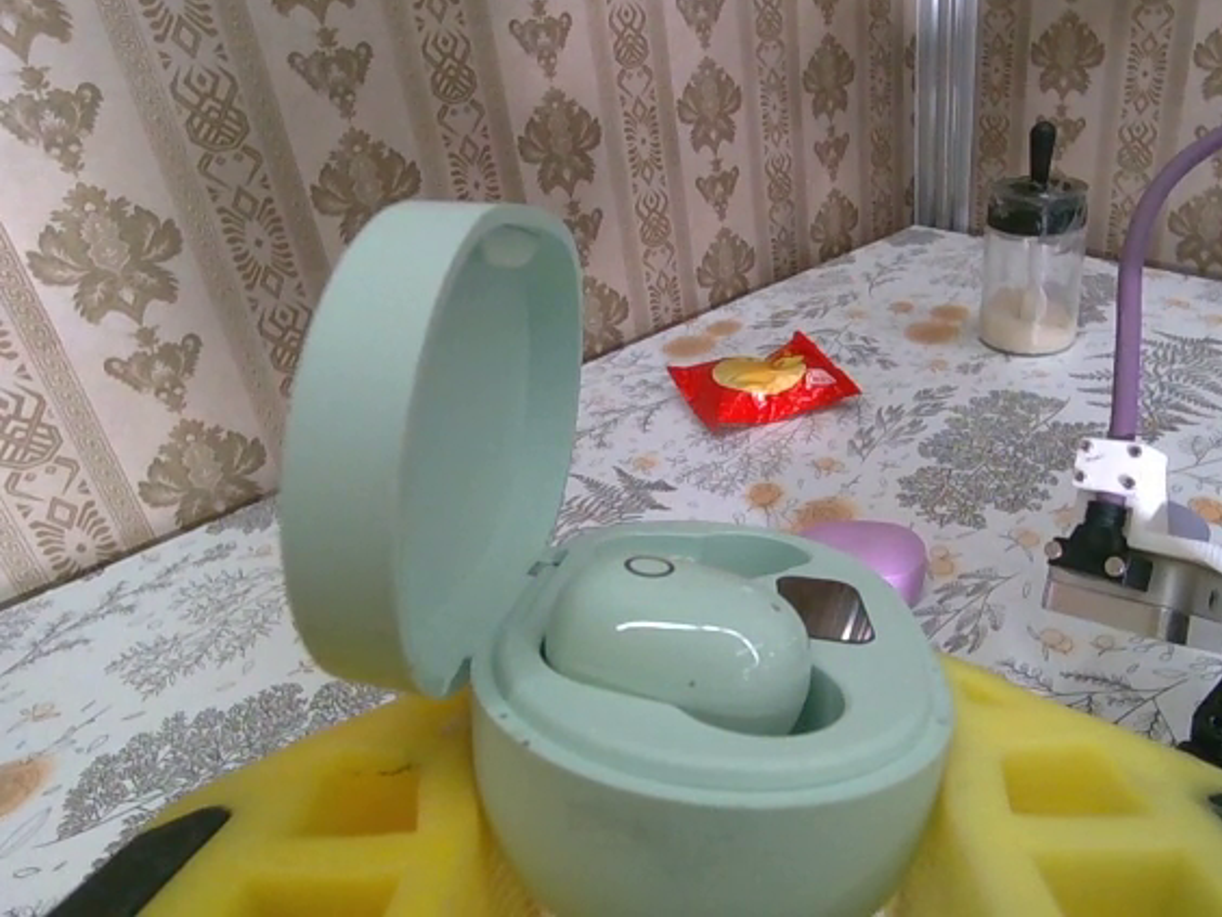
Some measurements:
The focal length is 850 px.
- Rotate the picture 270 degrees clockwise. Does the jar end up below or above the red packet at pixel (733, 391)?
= above
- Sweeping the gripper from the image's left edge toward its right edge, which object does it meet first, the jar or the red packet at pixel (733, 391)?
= the red packet
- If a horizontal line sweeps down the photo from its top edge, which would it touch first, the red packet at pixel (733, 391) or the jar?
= the jar
